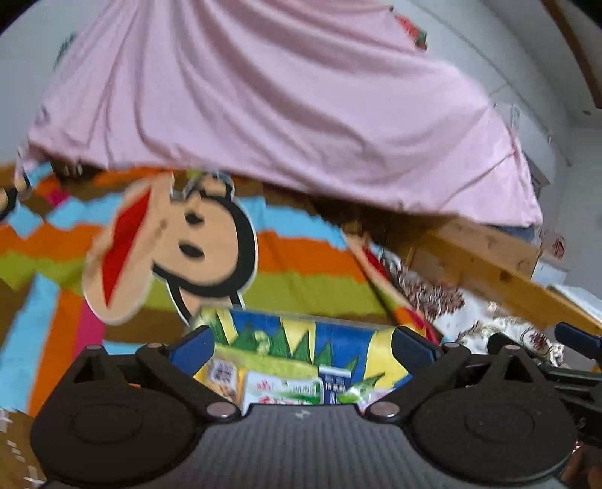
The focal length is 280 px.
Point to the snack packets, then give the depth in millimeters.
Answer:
(281, 385), 317 millimeters

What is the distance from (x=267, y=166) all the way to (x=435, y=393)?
613 mm

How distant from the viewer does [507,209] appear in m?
0.642

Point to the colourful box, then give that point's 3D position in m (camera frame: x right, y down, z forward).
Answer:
(339, 339), at (0.054, 0.119, 0.412)

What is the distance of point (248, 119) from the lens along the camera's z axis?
1.970ft

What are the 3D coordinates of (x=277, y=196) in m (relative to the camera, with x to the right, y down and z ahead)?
(-0.058, -0.143, 0.611)

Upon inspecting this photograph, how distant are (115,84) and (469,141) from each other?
100.7 cm

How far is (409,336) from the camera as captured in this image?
0.118 meters

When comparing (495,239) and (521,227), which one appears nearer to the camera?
(495,239)

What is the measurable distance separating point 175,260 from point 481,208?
2.467 ft

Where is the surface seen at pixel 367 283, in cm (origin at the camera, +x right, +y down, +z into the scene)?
(12.6, 4.3, 54.1)

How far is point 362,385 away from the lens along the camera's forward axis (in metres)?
0.347

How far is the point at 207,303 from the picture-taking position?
0.397m

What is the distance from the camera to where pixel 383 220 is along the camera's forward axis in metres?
0.873

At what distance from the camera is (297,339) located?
1.301ft

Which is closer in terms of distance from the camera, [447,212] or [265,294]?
[265,294]

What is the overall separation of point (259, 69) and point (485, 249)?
0.699 m

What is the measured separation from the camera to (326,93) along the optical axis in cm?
58.8

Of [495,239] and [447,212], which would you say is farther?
[447,212]
